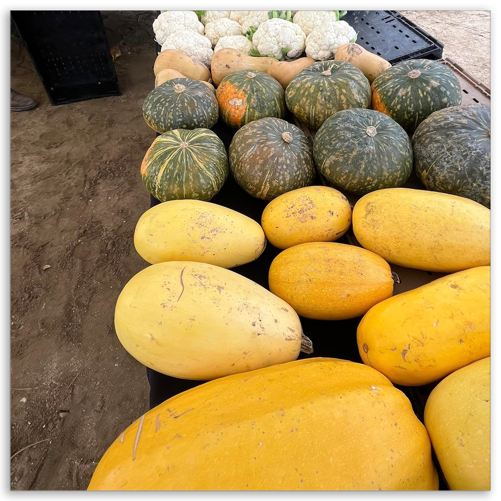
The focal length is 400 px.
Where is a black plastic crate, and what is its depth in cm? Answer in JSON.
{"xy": [69, 53], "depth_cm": 177.4}
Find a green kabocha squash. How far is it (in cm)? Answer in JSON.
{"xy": [455, 152], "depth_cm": 72.5}
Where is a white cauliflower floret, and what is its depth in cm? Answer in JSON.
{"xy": [328, 39], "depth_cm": 114.3}
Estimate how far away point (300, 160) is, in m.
0.816
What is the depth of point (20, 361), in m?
1.041
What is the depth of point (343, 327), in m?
0.693
